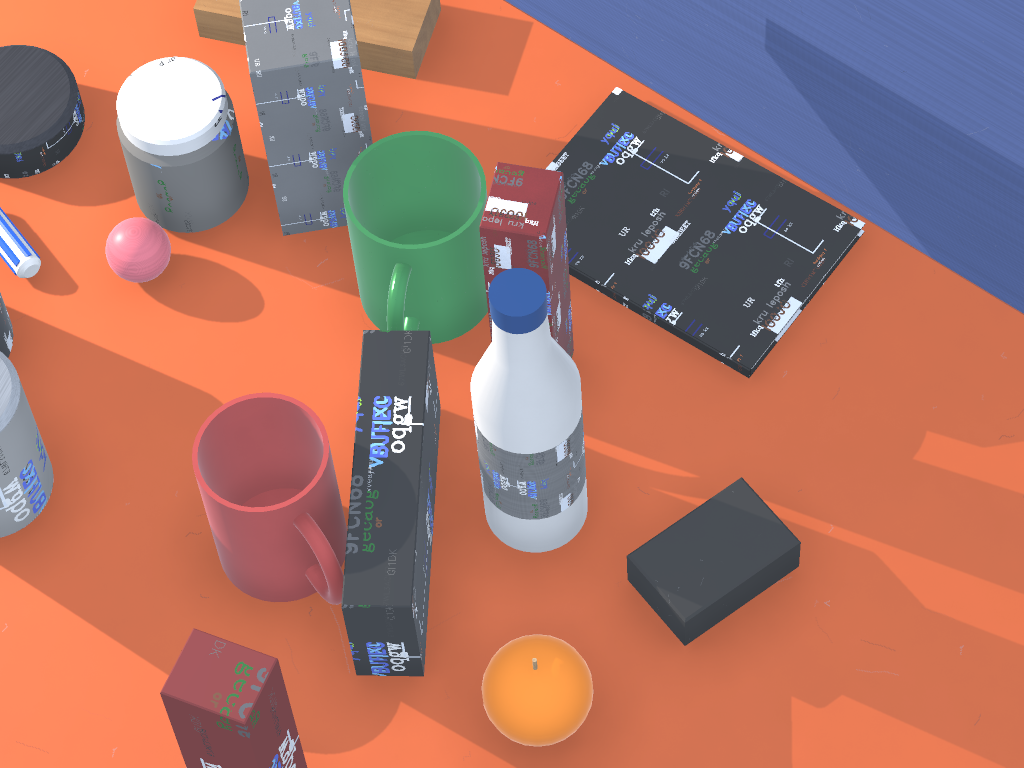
The depth of the jar seen at (x=182, y=144) is 1.74 meters.
In this image, the depth of the ball seen at (x=138, y=249) is roughly 1.77 meters.
The box seen at (x=307, y=104) is at a depth of 1.70 meters.
The bottle seen at (x=528, y=422) sits 1.57 meters from the camera.
From where the picture was taken, point (x=417, y=497) is about 1.61 meters away.
Relative to the camera, point (x=364, y=297) sits at a depth of 1.76 meters.
